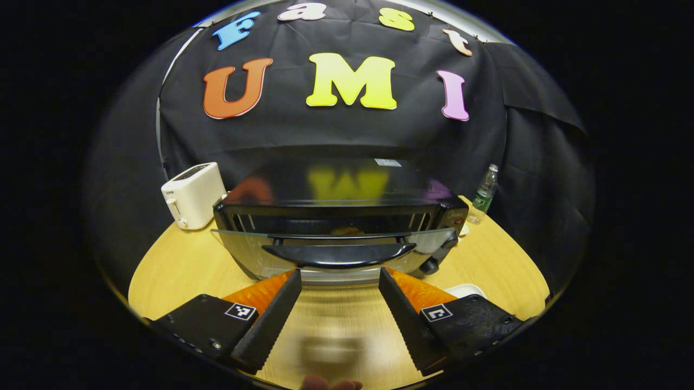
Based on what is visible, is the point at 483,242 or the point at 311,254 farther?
the point at 483,242

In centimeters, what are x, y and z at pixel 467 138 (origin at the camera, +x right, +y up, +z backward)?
(54.0, 30.8, -59.2)

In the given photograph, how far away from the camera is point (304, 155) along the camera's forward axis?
57.2 centimetres

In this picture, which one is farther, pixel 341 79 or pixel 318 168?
pixel 341 79

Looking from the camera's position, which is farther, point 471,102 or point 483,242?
point 471,102

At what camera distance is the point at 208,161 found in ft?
1.646

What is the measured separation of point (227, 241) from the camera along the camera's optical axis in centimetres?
13.8

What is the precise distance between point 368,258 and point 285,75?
0.689 m

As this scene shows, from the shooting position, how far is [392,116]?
0.557 m

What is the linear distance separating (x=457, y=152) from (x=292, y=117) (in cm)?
68.8

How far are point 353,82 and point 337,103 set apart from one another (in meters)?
0.121

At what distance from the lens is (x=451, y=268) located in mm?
271

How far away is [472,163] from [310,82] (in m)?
0.801

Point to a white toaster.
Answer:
(192, 195)

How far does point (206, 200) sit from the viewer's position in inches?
14.60

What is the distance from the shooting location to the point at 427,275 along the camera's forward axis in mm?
264

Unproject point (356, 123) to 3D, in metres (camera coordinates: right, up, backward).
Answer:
(0.036, 0.301, -0.557)

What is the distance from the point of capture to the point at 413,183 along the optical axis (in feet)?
0.732
